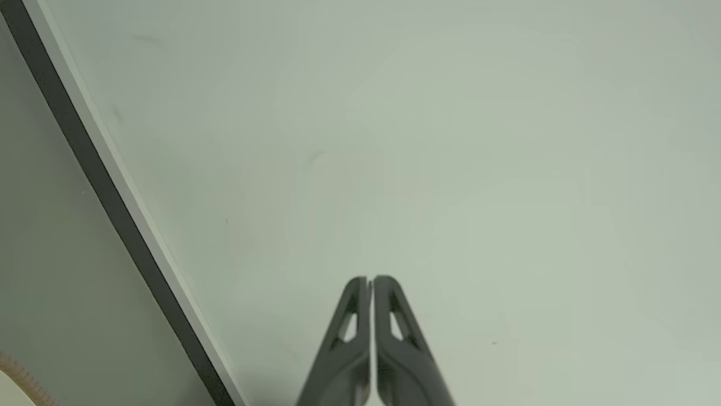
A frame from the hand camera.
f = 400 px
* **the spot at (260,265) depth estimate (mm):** 689
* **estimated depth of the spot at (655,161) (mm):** 570
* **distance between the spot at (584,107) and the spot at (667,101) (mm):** 109
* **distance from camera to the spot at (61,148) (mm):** 609
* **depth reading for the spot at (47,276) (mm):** 534
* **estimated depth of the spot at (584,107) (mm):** 555
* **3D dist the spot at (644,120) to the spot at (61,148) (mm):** 844
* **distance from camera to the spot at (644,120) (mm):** 554
